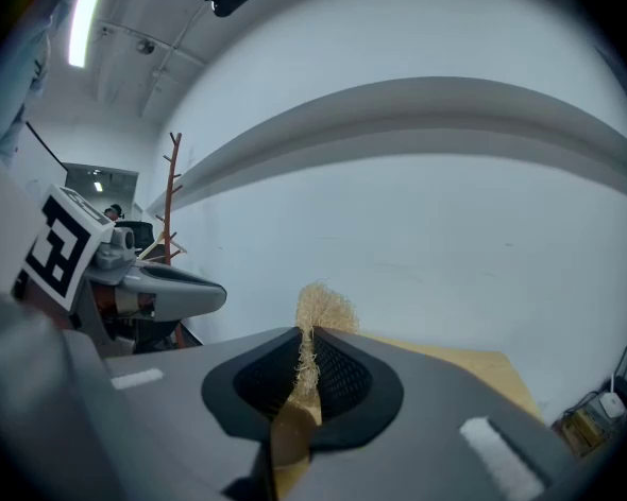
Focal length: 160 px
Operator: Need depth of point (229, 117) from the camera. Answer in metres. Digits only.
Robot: 0.578
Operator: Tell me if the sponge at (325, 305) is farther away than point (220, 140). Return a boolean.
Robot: false
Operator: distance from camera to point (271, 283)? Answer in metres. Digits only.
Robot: 0.681
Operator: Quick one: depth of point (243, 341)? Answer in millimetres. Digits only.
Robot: 76
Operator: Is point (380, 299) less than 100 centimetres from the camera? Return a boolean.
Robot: true
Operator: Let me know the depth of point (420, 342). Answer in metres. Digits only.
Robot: 0.412
